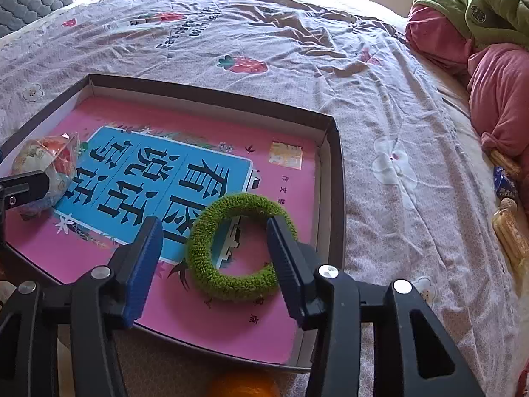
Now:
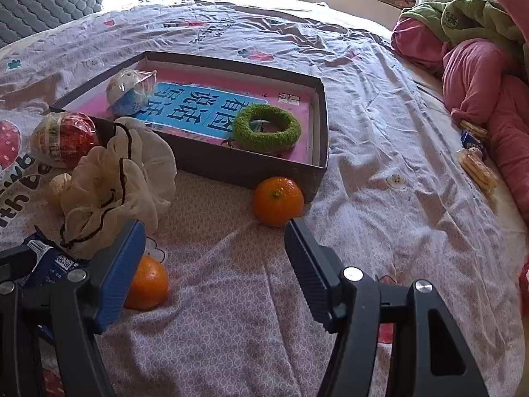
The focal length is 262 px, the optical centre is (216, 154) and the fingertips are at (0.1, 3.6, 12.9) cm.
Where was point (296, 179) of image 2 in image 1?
[270, 378]
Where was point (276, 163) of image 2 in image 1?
[242, 363]
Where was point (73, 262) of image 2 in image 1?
out of view
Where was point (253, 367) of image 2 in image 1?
out of view
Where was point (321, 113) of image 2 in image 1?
[334, 182]
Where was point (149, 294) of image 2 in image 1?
out of view
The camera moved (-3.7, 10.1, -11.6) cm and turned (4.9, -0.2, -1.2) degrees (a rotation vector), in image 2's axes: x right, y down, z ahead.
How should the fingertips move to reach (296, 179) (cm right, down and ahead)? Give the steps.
Match in image 1: (270, 378)
Lens distortion: too large to triangulate
Estimated depth ≈ 20.5 cm
Right of the camera ≈ 6.5 cm
Down from the camera ≈ 2.0 cm
From the fingertips = (right, down, depth) − fingertips = (6.5, 2.0, 20.5) − (0.1, 3.6, 12.9) = (6.4, -1.6, 7.6) cm
Between the fingers? no
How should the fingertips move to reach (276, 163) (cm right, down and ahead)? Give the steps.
Match in image 1: (242, 363)
Lens distortion: too large to triangulate
Estimated depth ≈ 20.2 cm
Right of the camera = (x − centre x) × depth / focal length = (276 − 216) × 20.2 / 262 = 4.6 cm
Down from the camera = (y − centre y) × depth / focal length = (163 − 154) × 20.2 / 262 = 0.7 cm
From the fingertips = (right, down, depth) − fingertips = (4.6, 0.7, 20.2) − (0.1, 3.6, 12.9) = (4.5, -2.9, 7.3) cm
Between the fingers? no
